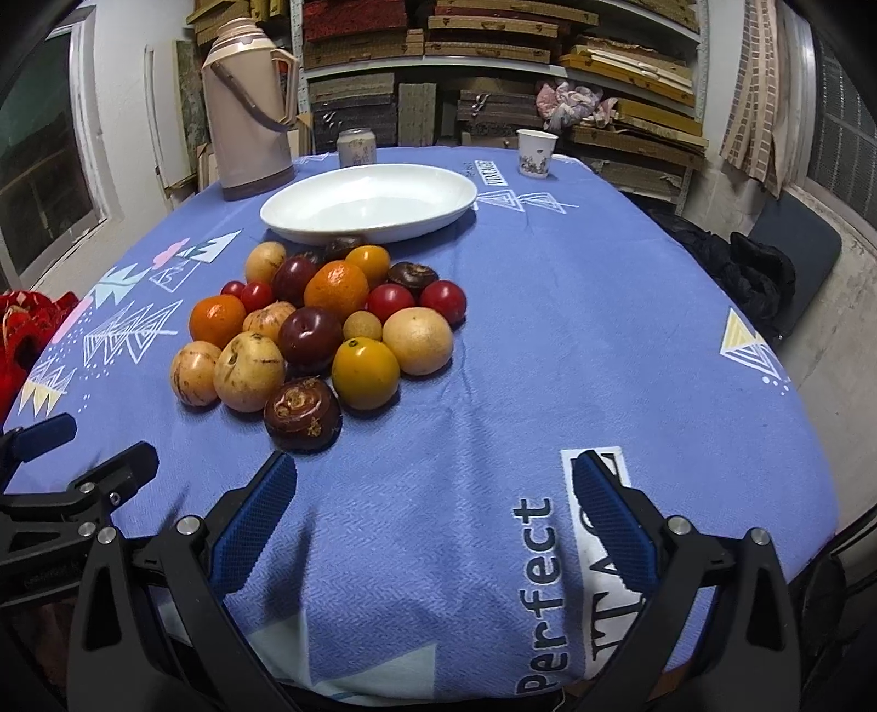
**Rotating the picture 90 degrees counterclockwise, which would sit farther left, the yellow-orange citrus or the paper cup?
(A) the yellow-orange citrus
(B) the paper cup**
(B) the paper cup

**For a loop over y counting down from height-1 in top-left-origin pixel coordinates, which is reached first, the yellow-orange citrus or the paper cup?
(A) the yellow-orange citrus
(B) the paper cup**
(A) the yellow-orange citrus

**If someone denied that the paper cup is farther from the camera than the yellow-orange citrus, would they be wrong or right?
(A) right
(B) wrong**
(B) wrong

**A point one quarter of the way from the paper cup toward the yellow-orange citrus lies on which side of the paper cup, right or left?
(A) left
(B) right**
(A) left

